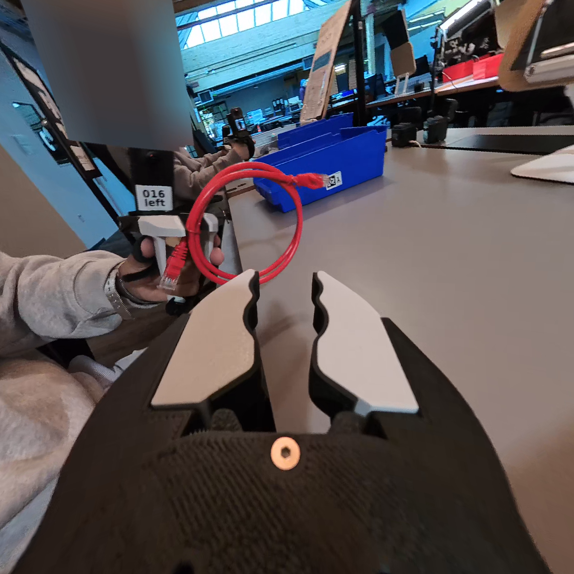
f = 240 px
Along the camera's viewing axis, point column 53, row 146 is 367.8 cm out.
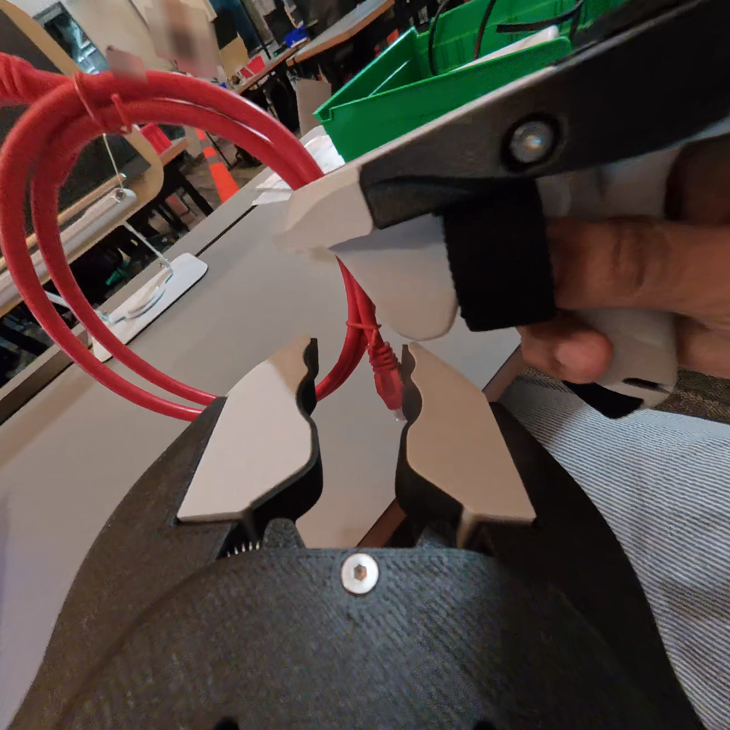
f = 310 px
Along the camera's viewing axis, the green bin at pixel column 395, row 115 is 30.5 cm out.
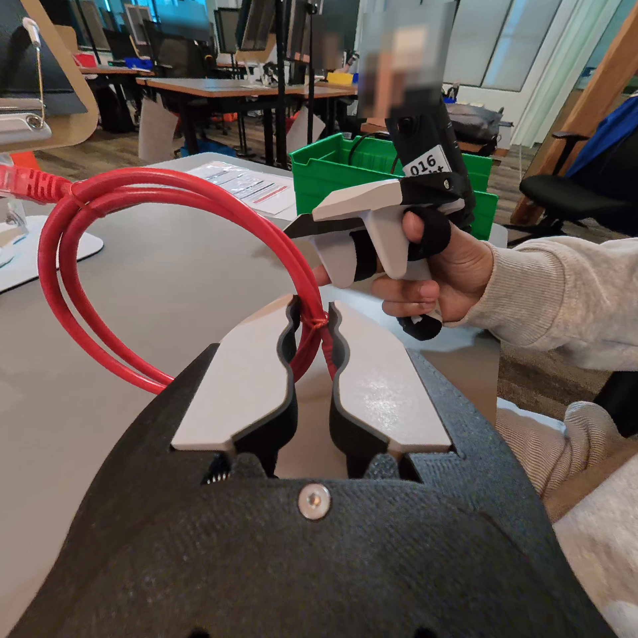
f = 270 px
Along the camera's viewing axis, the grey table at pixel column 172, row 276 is 32.4 cm out.
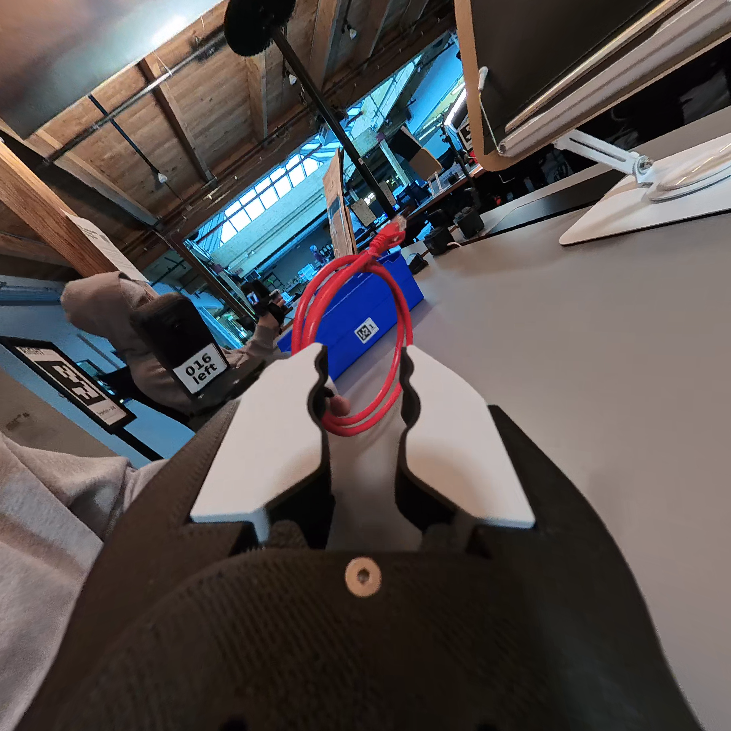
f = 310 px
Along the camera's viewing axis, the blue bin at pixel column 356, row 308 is 54.2 cm out.
